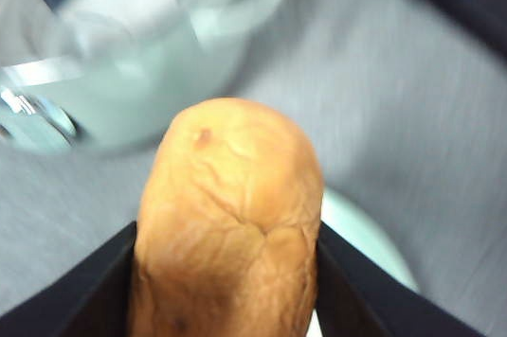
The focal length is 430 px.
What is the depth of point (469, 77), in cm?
34.2
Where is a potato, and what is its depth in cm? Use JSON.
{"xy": [225, 274], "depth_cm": 9.7}
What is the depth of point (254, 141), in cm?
11.1
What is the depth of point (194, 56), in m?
0.269
